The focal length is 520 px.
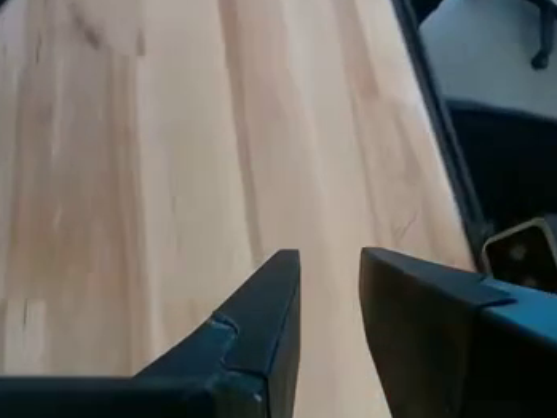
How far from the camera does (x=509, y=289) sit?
2.71 inches

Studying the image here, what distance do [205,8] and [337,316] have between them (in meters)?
0.192

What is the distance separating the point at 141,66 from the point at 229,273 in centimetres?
11.8

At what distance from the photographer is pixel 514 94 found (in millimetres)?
1725

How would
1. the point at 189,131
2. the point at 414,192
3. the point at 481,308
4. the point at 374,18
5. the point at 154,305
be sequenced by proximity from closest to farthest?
the point at 481,308 → the point at 154,305 → the point at 189,131 → the point at 414,192 → the point at 374,18

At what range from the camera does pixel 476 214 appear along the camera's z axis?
322 millimetres

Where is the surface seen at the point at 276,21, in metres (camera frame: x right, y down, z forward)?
(-0.001, -0.119, 0.323)

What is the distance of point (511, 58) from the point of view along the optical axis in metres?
1.818

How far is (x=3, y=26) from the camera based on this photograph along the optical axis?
24.4 cm

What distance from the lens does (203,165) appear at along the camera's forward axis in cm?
25.9

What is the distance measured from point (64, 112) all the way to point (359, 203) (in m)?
0.159

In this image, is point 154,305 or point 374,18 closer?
point 154,305

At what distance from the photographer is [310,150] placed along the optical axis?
11.47 inches

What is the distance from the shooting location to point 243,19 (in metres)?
0.312

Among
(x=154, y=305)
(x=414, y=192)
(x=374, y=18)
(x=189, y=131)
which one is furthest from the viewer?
(x=374, y=18)

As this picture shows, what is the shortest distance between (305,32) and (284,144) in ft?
0.299

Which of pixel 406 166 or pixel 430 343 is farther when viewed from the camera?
pixel 406 166

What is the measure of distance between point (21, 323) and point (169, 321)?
0.056 m

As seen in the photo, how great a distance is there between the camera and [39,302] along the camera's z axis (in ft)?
0.671

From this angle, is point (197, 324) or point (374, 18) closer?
point (197, 324)

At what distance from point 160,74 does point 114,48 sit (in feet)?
0.086

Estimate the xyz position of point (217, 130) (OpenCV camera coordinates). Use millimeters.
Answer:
(-32, -42, 271)

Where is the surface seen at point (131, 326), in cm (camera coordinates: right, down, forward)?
(-6.0, 4.8, 21.5)
